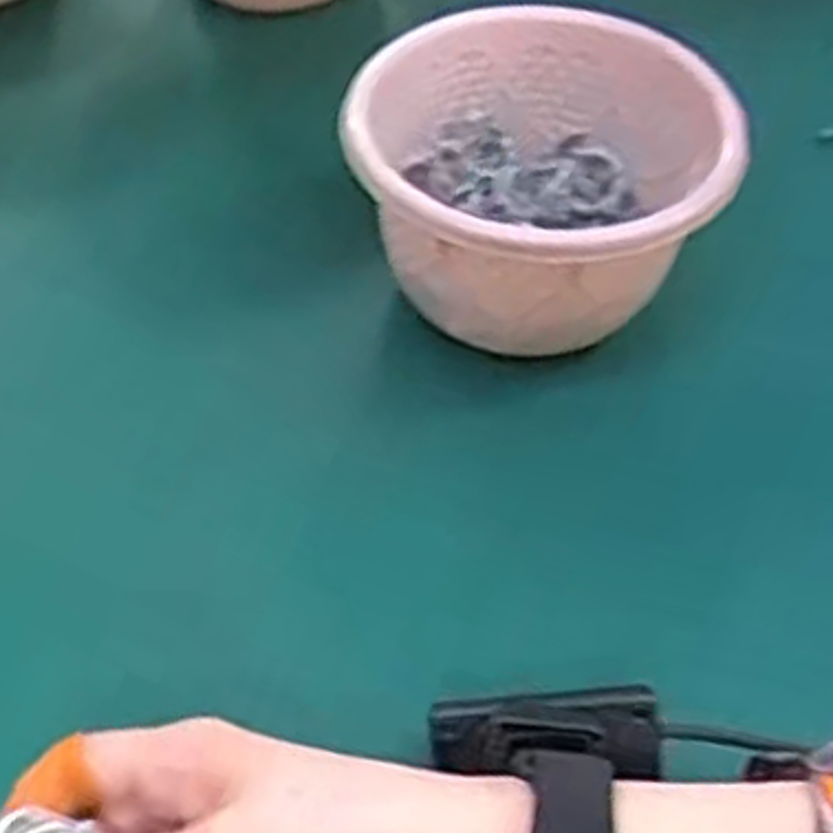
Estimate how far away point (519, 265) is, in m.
0.524
